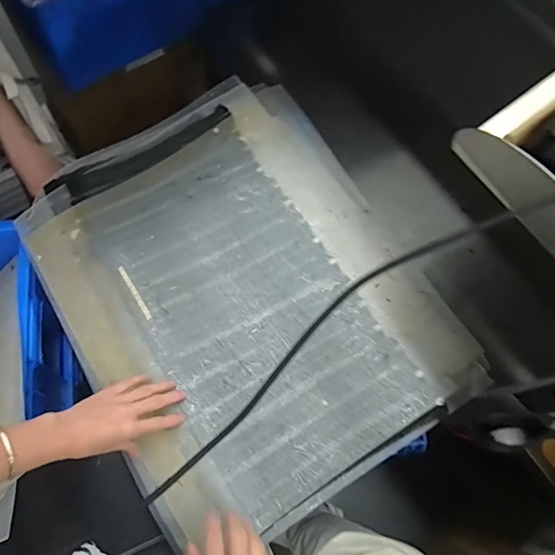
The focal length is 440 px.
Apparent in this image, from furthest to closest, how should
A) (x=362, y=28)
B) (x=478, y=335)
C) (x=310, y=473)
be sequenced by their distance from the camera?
(x=362, y=28), (x=478, y=335), (x=310, y=473)

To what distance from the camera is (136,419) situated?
500 mm

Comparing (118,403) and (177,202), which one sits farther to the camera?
(177,202)

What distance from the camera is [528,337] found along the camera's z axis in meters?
0.742

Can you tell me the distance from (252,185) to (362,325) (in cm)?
27.8

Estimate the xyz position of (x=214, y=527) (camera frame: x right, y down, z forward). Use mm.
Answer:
(-60, 237, 398)

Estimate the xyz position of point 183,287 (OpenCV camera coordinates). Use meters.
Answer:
(-0.144, 0.015, 0.642)

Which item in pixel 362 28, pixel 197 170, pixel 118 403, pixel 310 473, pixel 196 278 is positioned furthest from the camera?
pixel 362 28

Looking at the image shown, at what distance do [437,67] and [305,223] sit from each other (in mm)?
959

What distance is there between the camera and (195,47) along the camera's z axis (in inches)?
44.72

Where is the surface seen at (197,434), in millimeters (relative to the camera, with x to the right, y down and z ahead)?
(-107, 208, 559)

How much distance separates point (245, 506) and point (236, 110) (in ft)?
2.006

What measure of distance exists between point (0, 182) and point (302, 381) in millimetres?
737

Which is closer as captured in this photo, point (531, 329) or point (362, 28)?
point (531, 329)

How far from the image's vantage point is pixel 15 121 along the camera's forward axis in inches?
29.10

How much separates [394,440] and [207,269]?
352mm

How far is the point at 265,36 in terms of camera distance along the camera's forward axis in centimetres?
121.5

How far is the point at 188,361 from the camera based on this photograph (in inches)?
23.49

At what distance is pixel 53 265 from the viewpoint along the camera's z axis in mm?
632

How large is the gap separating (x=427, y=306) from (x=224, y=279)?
0.291 meters

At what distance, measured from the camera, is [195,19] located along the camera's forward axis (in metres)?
1.066

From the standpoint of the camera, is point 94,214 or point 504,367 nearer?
point 94,214

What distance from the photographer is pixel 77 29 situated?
85.1cm
